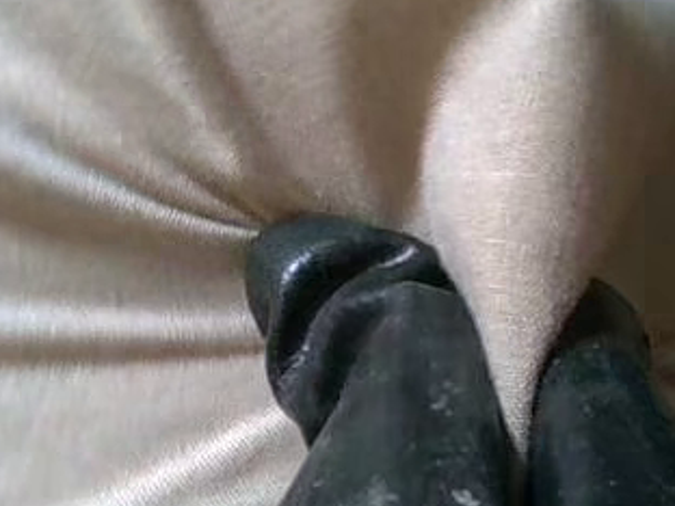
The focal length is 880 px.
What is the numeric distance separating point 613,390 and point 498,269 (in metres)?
0.016

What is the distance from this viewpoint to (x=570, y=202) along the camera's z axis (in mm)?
75

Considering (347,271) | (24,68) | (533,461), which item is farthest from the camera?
(24,68)

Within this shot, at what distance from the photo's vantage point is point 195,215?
4.23 inches

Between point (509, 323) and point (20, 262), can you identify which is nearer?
point (509, 323)

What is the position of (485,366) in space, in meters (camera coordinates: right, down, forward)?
(0.012, 0.009, 0.070)

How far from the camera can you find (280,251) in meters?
0.089

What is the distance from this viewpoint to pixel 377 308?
0.076m

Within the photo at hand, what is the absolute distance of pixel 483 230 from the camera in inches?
3.07

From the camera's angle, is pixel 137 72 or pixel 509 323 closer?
pixel 509 323

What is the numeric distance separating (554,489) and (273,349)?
0.037 m

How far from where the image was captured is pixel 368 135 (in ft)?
0.320

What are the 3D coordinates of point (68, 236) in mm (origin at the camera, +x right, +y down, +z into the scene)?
(-33, -2, 111)

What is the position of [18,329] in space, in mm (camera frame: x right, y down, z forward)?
(-39, 10, 111)

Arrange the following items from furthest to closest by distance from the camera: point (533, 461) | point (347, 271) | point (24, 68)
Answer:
point (24, 68) → point (347, 271) → point (533, 461)

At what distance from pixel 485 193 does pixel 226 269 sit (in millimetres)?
42

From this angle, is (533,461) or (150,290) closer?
(533,461)

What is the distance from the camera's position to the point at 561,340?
0.070 meters

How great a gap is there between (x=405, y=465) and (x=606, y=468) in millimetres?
14

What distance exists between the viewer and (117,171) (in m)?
0.107

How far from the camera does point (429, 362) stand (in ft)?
0.223
